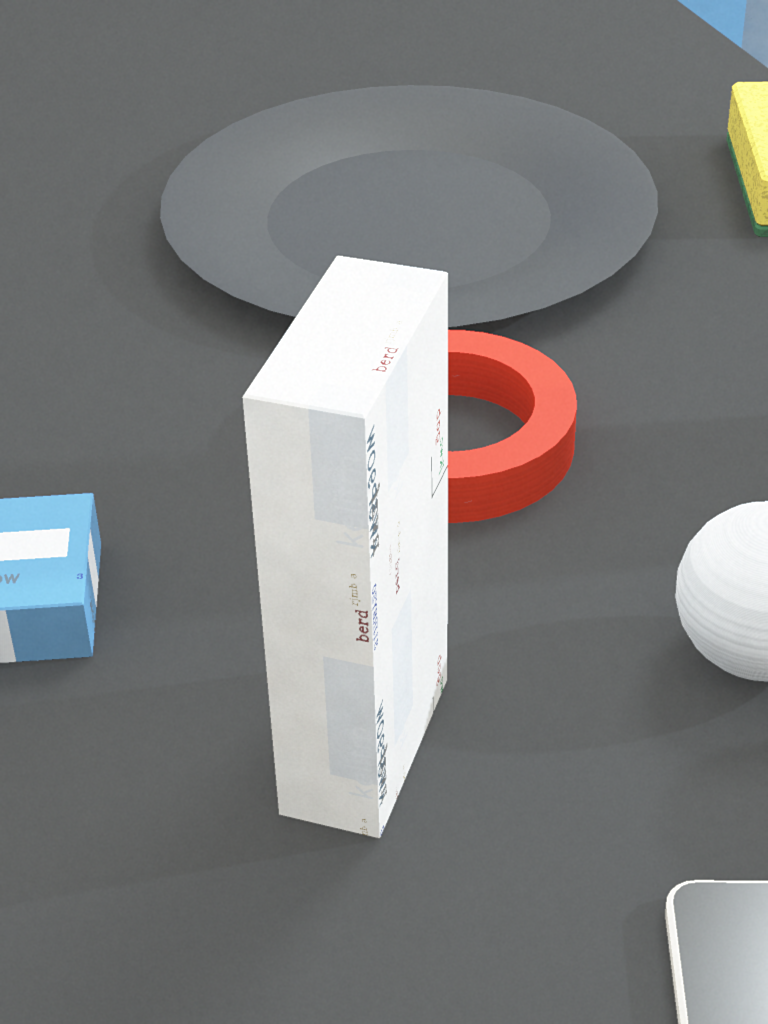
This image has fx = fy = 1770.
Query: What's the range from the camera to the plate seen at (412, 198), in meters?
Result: 0.960 m
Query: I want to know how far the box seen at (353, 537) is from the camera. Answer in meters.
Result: 0.531 m
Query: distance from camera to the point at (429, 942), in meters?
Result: 0.580 m
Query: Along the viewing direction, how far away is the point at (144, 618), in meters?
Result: 0.706 m
